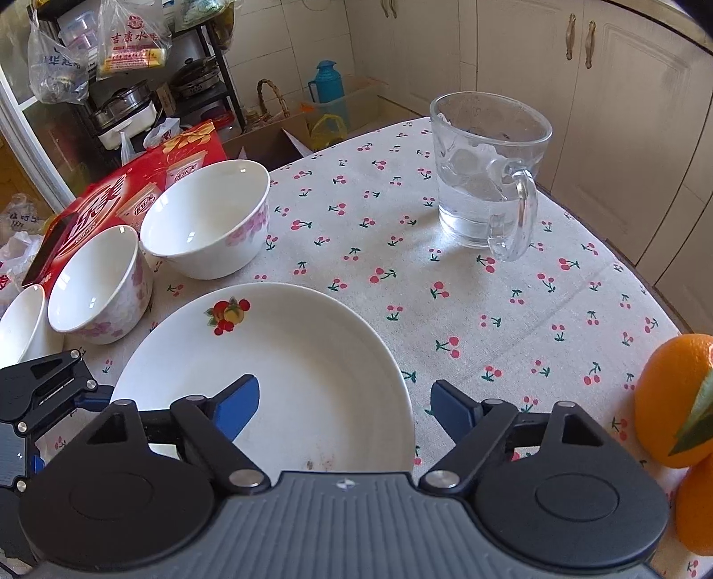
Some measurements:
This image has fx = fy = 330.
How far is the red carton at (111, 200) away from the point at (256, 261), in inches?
~15.7 in
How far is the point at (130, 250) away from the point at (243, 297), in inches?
~4.9 in
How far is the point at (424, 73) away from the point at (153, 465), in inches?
~57.1 in
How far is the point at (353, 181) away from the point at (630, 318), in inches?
~10.5 in
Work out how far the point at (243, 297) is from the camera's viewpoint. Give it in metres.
~0.201 m
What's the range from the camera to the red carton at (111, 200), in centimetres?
~44.0 cm
